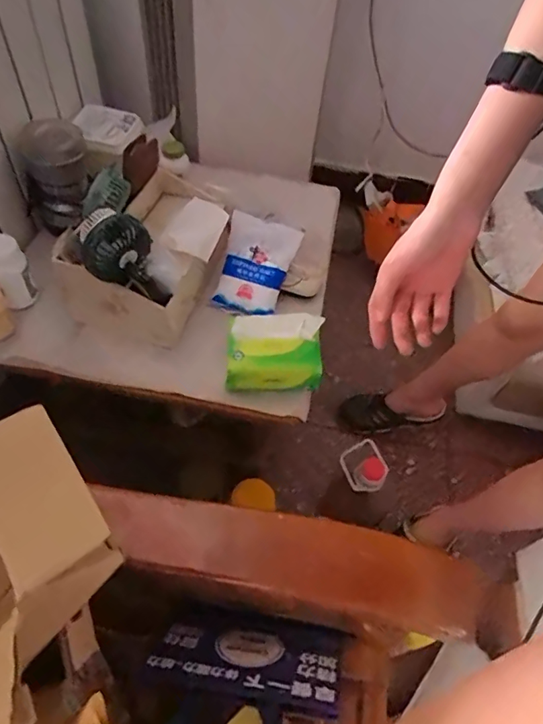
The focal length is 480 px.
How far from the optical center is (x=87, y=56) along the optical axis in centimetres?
106.7

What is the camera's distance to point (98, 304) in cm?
67.4

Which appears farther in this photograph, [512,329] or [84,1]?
[84,1]

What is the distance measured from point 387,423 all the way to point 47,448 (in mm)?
977

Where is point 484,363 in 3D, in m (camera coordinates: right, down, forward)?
(0.422, 0.003, 0.947)

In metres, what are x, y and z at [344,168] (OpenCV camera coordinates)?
(0.230, -0.611, 1.506)

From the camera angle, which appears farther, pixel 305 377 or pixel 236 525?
pixel 305 377

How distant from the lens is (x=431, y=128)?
150.2cm

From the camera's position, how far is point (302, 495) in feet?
3.642

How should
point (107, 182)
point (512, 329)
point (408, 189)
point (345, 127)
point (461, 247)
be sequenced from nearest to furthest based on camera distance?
point (461, 247) < point (107, 182) < point (512, 329) < point (345, 127) < point (408, 189)

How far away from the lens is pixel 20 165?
890 mm

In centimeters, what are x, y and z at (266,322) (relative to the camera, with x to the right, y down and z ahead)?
(-0.7, -5.8, 70.3)

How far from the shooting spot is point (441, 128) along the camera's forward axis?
1.518 m

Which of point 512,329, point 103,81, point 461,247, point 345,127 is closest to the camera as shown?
point 461,247

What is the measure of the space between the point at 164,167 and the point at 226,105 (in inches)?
13.53

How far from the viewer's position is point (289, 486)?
1.116 metres

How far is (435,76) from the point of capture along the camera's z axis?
1.438m

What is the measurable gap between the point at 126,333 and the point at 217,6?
743mm

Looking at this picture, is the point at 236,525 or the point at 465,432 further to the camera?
the point at 465,432

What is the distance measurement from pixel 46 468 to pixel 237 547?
269 mm

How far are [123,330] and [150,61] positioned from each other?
65.5cm

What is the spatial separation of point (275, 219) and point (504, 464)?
32.56 inches

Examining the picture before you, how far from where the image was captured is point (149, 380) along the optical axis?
2.366ft
